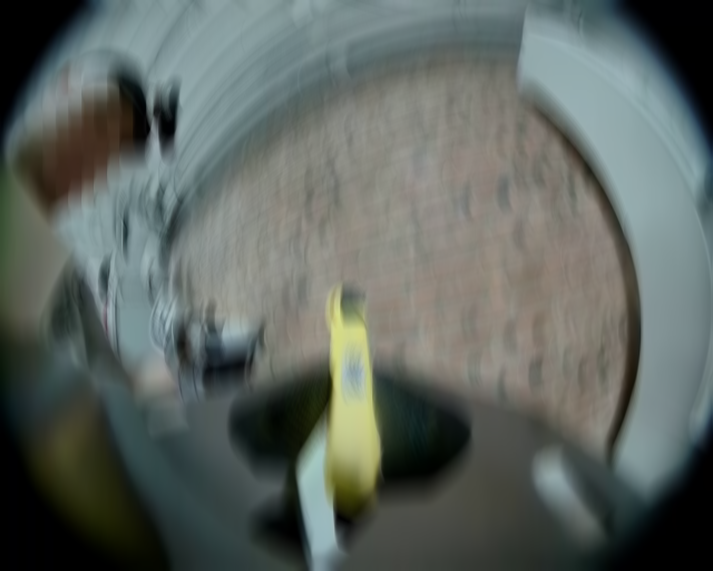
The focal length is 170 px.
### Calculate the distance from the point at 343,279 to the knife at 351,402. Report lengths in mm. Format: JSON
{"result_mm": 404}

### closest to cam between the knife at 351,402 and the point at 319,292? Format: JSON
{"result": "knife at 351,402"}

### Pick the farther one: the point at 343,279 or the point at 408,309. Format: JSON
{"result": "point at 343,279"}

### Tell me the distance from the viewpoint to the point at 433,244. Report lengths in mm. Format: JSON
{"result_mm": 399}

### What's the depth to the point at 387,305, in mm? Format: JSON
{"result_mm": 436}

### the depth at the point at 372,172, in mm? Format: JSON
{"result_mm": 474}

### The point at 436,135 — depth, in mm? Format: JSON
{"result_mm": 399}

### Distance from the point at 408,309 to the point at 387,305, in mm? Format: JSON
{"result_mm": 56}

